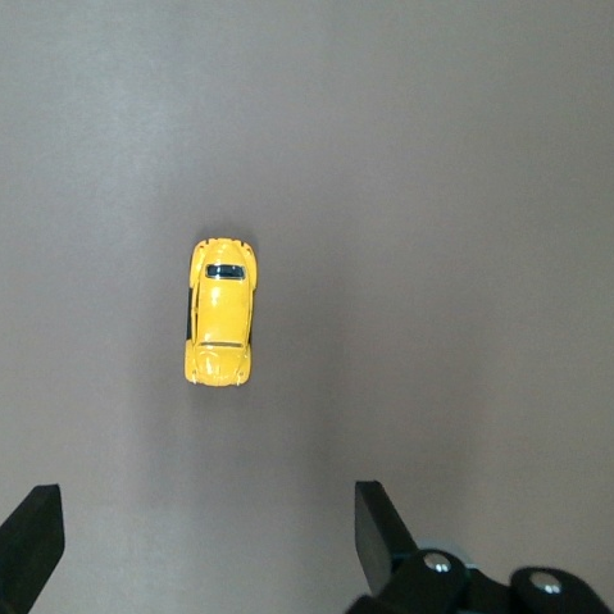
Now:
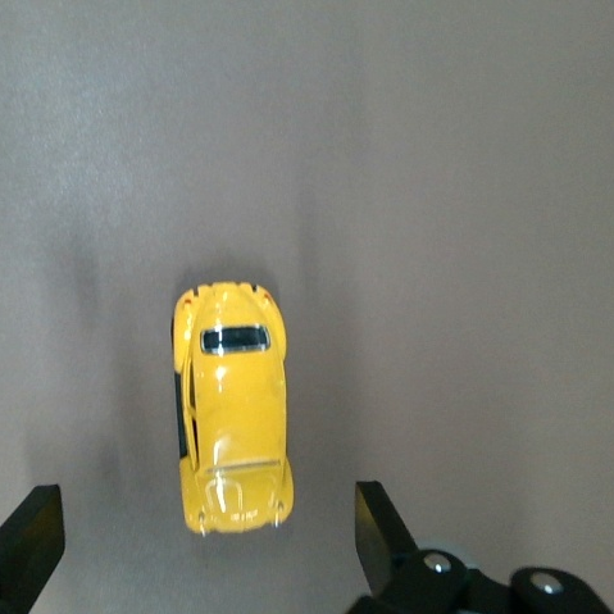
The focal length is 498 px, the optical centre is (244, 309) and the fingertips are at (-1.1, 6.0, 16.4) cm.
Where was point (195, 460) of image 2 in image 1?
[194, 339]
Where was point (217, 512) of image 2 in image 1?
[204, 372]
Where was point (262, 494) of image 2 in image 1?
[231, 365]
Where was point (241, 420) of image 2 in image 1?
[222, 318]
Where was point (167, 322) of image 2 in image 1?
[188, 257]
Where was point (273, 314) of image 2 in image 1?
[251, 261]
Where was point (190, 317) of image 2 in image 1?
[202, 256]
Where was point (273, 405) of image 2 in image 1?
[242, 312]
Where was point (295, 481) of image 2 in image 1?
[254, 365]
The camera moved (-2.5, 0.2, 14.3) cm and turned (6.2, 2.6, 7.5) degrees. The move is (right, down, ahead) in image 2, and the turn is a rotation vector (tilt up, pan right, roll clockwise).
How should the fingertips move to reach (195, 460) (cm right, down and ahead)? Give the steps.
In image 1: (194, 339)
Lens distortion: small
Corrected for the turn = (194, 339) rotated by (-6.2, -2.6, -7.5) degrees = (178, 402)
Disparity in y = 402 - 460 = -58 px
Pixels from centre = 402 - 309 = 93 px
Depth = (focal length × move down - pixels from centre × move ahead) / disparity = (498 × 0.2 - 93 × 14.3) / (-58) = (99.6 - 1329.9) / (-58) = -1230.3 / (-58) = 21.2 cm
Right of the camera = (x - centre x) × depth / focal length = (195 - 244) × 21.2 / 498 = -2.1 cm
Down from the camera = (y - centre y) × depth / focal length = (460 - 309) × 21.2 / 498 = 6.4 cm
Offset = (right, down, depth) - fingertips = (-2.1, 6.4, 21.2) - (-1.1, 6.0, 16.4) = (-1.0, 0.4, 4.8) cm
Is that point where the fingertips would close? no
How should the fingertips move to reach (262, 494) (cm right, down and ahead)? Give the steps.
In image 1: (231, 365)
Lens distortion: small
Corrected for the turn = (231, 365) rotated by (-6.2, -2.6, -7.5) degrees = (219, 423)
Disparity in y = 423 - 494 = -71 px
Pixels from centre = 423 - 309 = 114 px
Depth = (focal length × move down - pixels from centre × move ahead) / disparity = (498 × 0.2 - 114 × 14.3) / (-71) = (99.6 - 1630.2) / (-71) = -1530.6 / (-71) = 21.6 cm
Right of the camera = (x - centre x) × depth / focal length = (262 - 244) × 21.6 / 498 = 0.8 cm
Down from the camera = (y - centre y) × depth / focal length = (494 - 309) × 21.6 / 498 = 8.0 cm
Offset = (right, down, depth) - fingertips = (0.8, 8.0, 21.6) - (-1.1, 6.0, 16.4) = (1.9, 2.0, 5.2) cm
Is that point where the fingertips would close? no
